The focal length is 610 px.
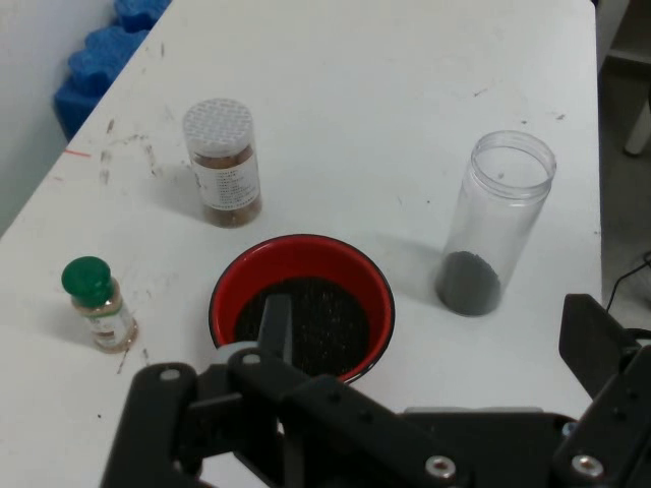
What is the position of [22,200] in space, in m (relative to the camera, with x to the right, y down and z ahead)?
(-0.434, -0.060, 0.887)

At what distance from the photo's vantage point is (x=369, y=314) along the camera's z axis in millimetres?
547

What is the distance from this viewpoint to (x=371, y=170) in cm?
69.5

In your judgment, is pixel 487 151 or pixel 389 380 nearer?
pixel 487 151

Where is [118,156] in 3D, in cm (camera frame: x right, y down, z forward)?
(-23.6, -9.9, 70.2)

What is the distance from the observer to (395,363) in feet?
1.812

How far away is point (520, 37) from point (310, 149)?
0.352m

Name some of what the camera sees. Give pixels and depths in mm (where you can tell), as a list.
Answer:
- white-lidded jar (224, 161): 566 mm
- bowl (300, 315): 542 mm
- clear jar (491, 230)
- green-capped bottle (97, 302): 488 mm

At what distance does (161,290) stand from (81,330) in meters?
0.078

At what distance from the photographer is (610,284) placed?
1275 millimetres

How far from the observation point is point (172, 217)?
64.9cm

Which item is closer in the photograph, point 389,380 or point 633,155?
point 389,380

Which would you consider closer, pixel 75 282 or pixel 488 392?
pixel 75 282

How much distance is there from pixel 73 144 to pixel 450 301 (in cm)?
45.9

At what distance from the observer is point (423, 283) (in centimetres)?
60.4

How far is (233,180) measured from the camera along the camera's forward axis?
1.928 feet

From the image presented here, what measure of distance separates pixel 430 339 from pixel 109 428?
28.8 cm

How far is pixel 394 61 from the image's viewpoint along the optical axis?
0.812 metres
